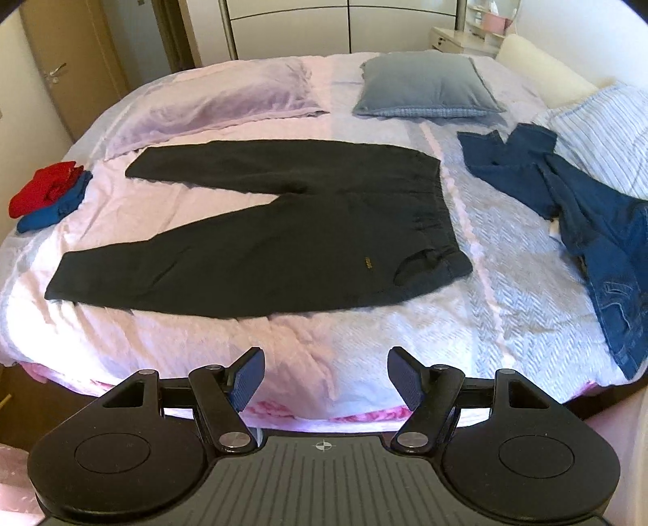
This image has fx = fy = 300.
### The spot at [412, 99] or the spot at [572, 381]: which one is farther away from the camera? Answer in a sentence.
Comparing the spot at [572, 381] and the spot at [412, 99], the more distant object is the spot at [412, 99].

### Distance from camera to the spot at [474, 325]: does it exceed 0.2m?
Yep

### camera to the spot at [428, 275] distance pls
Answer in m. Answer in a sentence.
In camera coordinates, the spot at [428, 275] has a depth of 0.425m.

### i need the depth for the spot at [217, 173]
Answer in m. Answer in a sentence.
The z-distance from the camera to the spot at [217, 173] is 0.655m.

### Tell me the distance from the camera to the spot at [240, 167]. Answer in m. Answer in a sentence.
Looking through the camera, the spot at [240, 167] is about 0.661m away.

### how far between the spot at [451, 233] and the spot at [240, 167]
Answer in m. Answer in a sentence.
The spot at [451, 233] and the spot at [240, 167] are 0.490m apart.

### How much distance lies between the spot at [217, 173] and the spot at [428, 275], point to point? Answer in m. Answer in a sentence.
Going straight from the spot at [217, 173] to the spot at [428, 275] covers 0.528m.

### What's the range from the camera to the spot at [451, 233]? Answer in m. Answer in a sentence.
In camera coordinates, the spot at [451, 233] has a depth of 0.491m.

